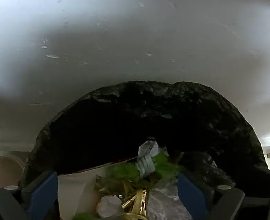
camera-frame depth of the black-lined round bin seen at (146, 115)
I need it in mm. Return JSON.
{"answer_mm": 354}

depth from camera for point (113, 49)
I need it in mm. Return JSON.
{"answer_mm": 286}

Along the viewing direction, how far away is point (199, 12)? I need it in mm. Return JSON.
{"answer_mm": 243}

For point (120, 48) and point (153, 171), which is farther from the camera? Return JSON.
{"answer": "point (153, 171)"}

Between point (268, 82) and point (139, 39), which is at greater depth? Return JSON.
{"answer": "point (268, 82)"}

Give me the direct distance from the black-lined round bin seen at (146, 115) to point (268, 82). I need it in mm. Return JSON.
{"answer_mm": 202}

